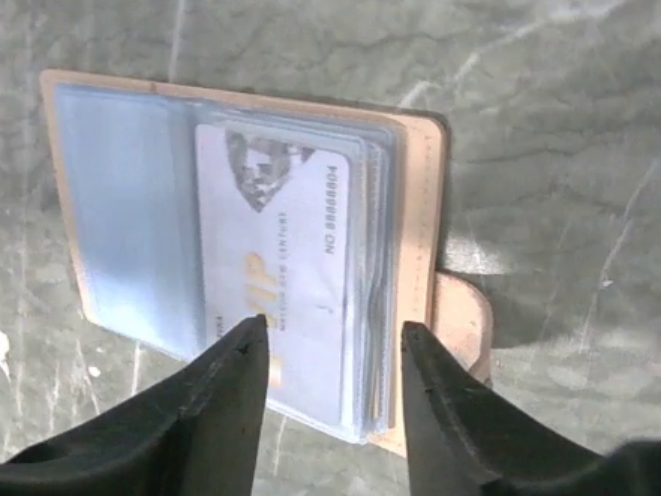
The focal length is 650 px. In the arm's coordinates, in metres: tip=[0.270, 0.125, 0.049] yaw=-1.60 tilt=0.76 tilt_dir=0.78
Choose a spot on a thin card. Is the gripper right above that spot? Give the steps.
Thin card: pixel (272, 180)
Where the gripper would land: (409, 282)
Error right in the image ~ -0.039 m
Error up in the image ~ 0.025 m
Image right, in the arm's axes = (cos(yaw), sin(yaw)) = (cos(-1.60), sin(-1.60)) = (-0.029, -1.000)
Image up, in the arm's axes = (-sin(yaw), cos(yaw)) = (1.000, -0.029)
Move = error right * image right + error up * image up = -0.039 * (-0.029, -1.000) + 0.025 * (1.000, -0.029) = (0.026, 0.038) m
Target = tip + move = (0.270, 0.125) + (0.026, 0.038) = (0.296, 0.163) m
Distance to move = sqrt(0.026**2 + 0.038**2) = 0.046 m
Lined up (within 0.02 m)? 0.046 >= 0.02, so no
